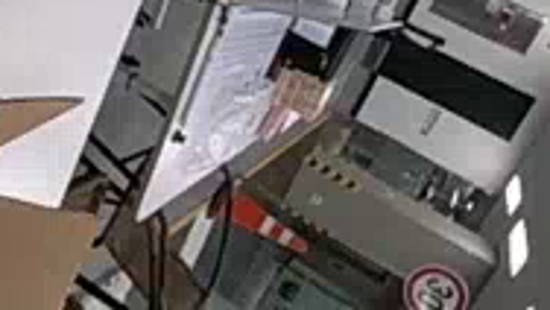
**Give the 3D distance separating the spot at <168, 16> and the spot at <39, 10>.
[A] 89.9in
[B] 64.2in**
[A]

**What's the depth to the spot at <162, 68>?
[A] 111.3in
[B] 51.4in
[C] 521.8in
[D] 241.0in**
[A]

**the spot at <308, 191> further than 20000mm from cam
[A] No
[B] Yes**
[A]

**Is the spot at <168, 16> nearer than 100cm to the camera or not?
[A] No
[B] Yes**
[A]

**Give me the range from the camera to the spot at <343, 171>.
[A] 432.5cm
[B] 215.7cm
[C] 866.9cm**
[C]

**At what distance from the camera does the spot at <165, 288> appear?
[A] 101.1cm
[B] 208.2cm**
[B]

